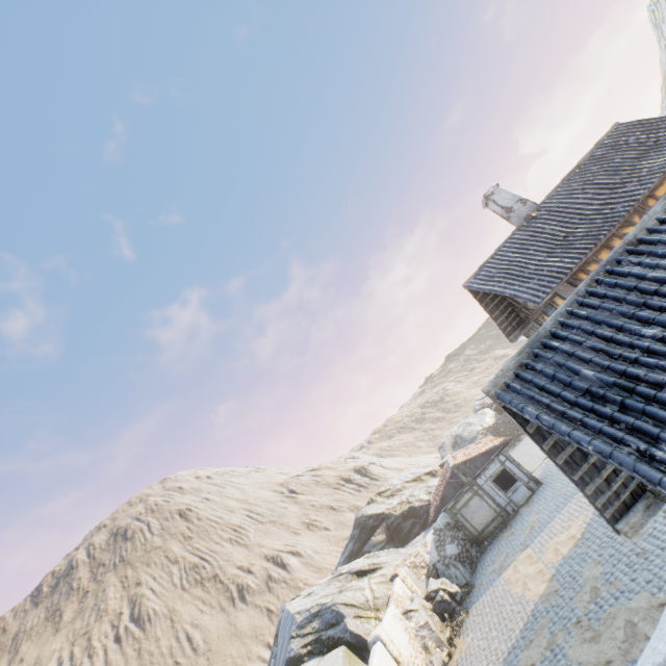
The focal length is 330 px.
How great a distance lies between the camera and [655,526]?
35.2 ft

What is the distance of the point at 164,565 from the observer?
54.8 meters

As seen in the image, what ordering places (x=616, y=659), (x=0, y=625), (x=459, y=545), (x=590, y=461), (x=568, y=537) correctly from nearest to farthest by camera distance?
(x=590, y=461) < (x=616, y=659) < (x=568, y=537) < (x=459, y=545) < (x=0, y=625)

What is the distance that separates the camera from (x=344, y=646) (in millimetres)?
16672

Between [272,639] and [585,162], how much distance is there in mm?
50472

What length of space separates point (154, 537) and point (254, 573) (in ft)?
92.6

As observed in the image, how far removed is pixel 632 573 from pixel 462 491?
13.4 m

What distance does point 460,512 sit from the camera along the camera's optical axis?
73.8 feet

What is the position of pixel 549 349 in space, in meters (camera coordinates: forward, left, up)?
(4.38, -2.86, -0.21)

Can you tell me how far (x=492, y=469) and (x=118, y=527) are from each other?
269 feet

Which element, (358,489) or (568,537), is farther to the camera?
(358,489)

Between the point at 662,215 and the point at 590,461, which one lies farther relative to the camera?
the point at 590,461

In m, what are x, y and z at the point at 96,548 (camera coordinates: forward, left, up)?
(68.12, 48.43, -44.17)

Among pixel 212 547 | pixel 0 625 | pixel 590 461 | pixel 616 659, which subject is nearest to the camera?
pixel 590 461

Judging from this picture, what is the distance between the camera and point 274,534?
184ft

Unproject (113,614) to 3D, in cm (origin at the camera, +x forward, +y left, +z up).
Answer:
(4891, 3217, -4134)

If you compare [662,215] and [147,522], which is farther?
[147,522]

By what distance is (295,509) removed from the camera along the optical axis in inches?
2462

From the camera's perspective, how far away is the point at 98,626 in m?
47.9

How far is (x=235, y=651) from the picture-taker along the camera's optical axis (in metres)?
37.1

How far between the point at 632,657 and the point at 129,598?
66018 millimetres

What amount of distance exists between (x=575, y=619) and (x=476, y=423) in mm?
35633

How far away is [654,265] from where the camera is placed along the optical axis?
163 inches
